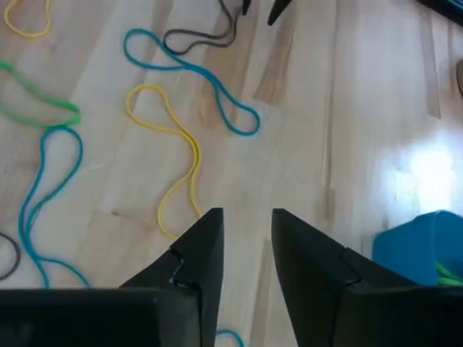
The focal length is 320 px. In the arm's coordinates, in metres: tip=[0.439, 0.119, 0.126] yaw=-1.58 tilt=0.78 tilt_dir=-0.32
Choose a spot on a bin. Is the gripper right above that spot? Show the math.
Bin: at (458, 253)
Going straight down, the gripper lands at: (185, 261)
Offset right in the image ≈ 0.270 m
Offset up in the image ≈ 0.015 m
Image right, in the arm's axes = (cos(yaw), sin(yaw)) = (cos(-1.58), sin(-1.58)) = (-0.009, -1.000)
Image up, in the arm's axes = (-sin(yaw), cos(yaw)) = (1.000, -0.009)
Move = offset right × image right + offset up × image up = 0.270 × (-0.009, -1.000) + 0.015 × (1.000, -0.009) = (0.013, -0.270) m
Target = tip + move = (0.439, 0.119) + (0.013, -0.270) = (0.452, -0.151) m
Distance to move = √(0.013² + (-0.270)²) = 0.270 m
Lined up (within 0.02 m)? 0.270 ≥ 0.02, so no
